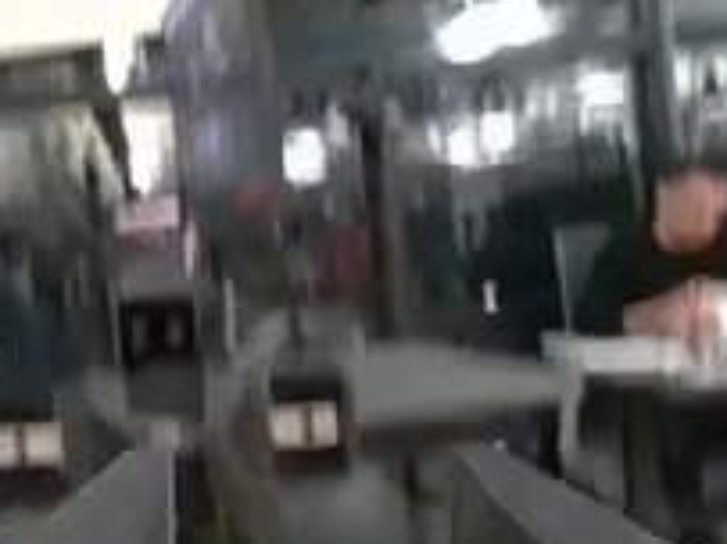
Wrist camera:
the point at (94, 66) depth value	3.77 m
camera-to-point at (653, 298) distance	3.44 m
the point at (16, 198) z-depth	3.74 m
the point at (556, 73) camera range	4.28 m
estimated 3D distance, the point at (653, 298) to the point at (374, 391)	2.34 m
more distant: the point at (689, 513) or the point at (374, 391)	The point at (689, 513)
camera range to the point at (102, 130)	3.78 m
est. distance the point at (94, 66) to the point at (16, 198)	0.51 m
